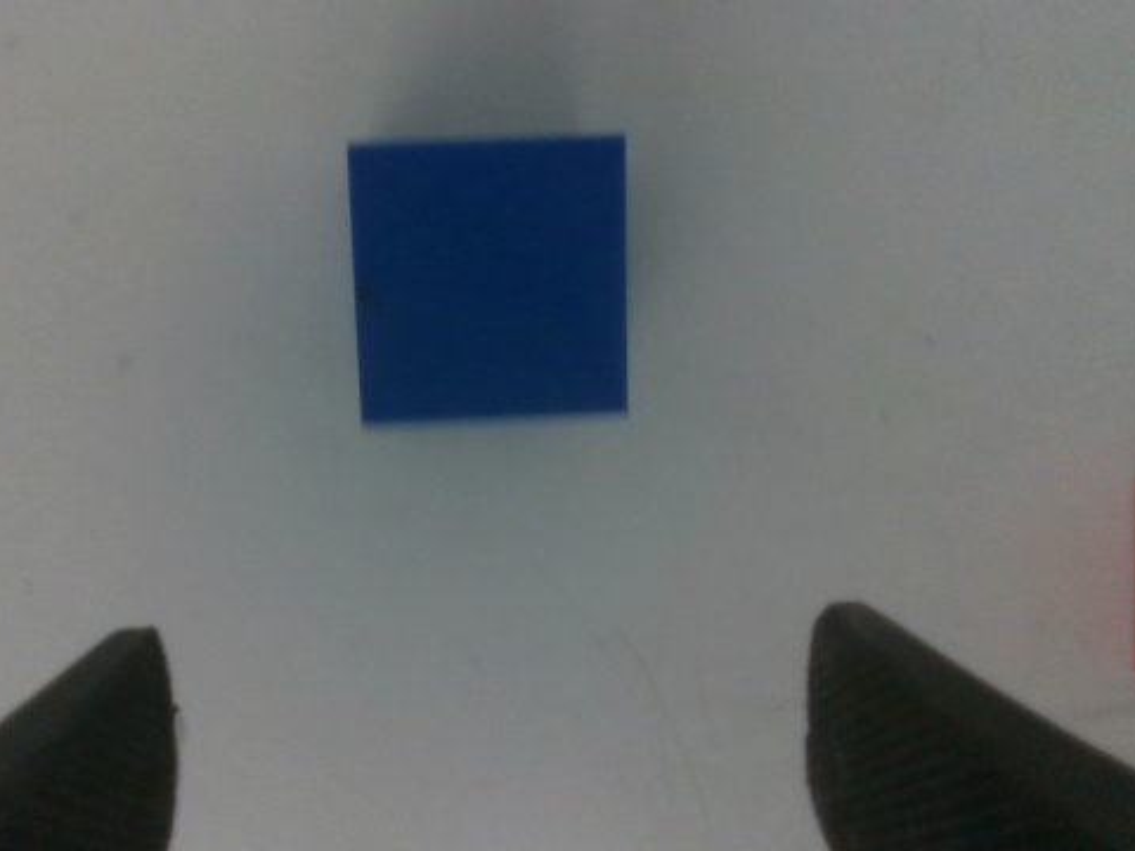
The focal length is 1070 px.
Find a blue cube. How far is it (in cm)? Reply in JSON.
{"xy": [485, 216], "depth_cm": 19.2}
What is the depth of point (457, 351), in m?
0.193
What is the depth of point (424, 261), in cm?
19.1
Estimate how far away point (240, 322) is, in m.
0.242
